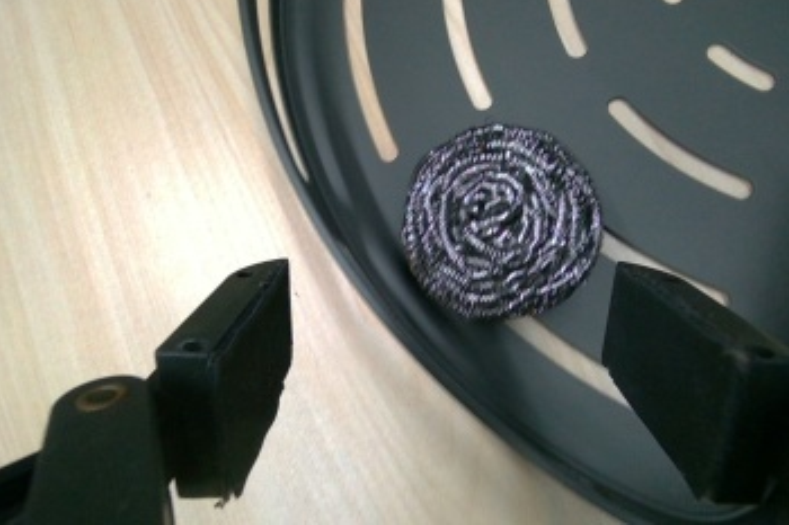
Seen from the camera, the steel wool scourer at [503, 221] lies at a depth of 0.14 metres.
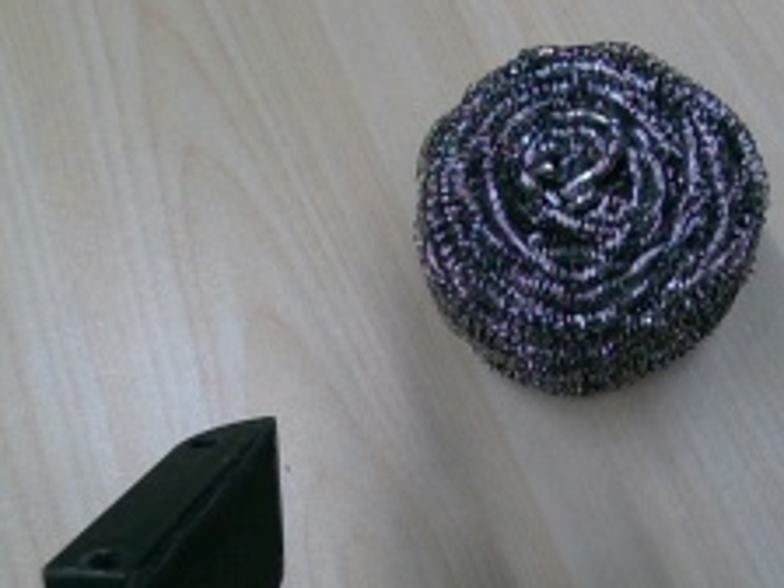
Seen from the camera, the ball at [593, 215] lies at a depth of 0.12 metres.
